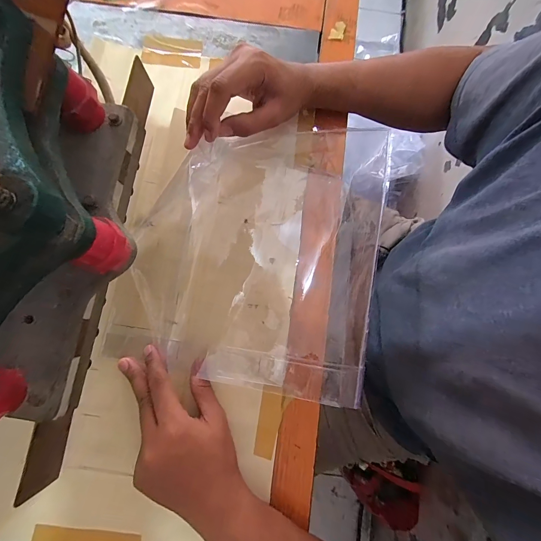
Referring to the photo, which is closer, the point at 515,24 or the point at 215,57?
the point at 215,57

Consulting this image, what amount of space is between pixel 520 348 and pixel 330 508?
3.780 ft

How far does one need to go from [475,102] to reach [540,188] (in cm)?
16.0

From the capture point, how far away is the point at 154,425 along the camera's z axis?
10.12 inches

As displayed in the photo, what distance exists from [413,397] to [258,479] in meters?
0.193

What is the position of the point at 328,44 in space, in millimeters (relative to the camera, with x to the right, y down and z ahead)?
(84, -329, 401)

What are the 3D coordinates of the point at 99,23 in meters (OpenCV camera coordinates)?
(-0.248, -0.357, 0.392)

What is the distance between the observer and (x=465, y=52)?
13.79 inches

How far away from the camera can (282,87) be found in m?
0.288

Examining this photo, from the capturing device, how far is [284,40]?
39.1 cm

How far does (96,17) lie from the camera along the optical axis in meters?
0.393

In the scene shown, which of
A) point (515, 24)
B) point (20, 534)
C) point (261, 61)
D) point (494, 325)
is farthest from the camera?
point (515, 24)

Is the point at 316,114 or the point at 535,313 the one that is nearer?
the point at 535,313

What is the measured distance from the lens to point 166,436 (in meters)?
0.248

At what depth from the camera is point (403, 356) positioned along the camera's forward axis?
344mm

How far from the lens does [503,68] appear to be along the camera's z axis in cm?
28.2

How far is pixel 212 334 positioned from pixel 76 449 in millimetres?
185

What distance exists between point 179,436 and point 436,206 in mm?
983

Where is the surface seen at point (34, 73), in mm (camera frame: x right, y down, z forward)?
(-144, -120, 165)

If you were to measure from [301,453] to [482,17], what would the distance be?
135.2 cm

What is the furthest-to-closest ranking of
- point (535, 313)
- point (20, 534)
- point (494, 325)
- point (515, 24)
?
point (515, 24) > point (20, 534) > point (494, 325) > point (535, 313)

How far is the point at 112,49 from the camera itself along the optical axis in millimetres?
371

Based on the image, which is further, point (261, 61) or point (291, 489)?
point (291, 489)
